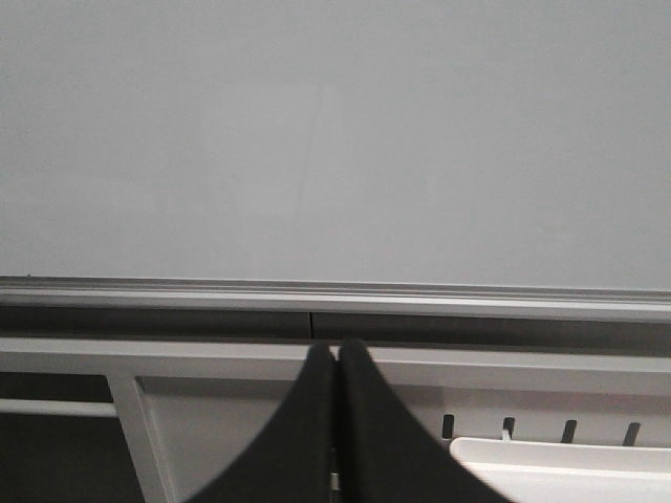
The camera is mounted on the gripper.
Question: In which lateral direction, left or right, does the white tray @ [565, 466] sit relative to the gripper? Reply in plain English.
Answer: For alignment with the white tray @ [565, 466], the direction of travel is right.

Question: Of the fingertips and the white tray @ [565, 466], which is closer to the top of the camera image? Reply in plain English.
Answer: The fingertips are closer to the top edge than the white tray @ [565, 466].

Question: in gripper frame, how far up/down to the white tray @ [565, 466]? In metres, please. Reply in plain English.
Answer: The up/down move of the end effector in its own frame that lines it up with the white tray @ [565, 466] is 0.205 metres down.

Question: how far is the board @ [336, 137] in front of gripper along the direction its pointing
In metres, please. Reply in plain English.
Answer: The axial distance from the jaws to the board @ [336, 137] is 0.174 metres.

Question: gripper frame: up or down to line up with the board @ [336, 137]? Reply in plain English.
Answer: In the gripper frame, the vertical direction toward the board @ [336, 137] is up.

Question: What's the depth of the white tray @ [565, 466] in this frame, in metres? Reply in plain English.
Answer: From the viewpoint of this photo, the white tray @ [565, 466] is 0.363 metres away.

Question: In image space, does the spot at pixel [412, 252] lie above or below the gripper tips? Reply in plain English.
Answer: The spot at pixel [412, 252] appears above the gripper tips in the frame.

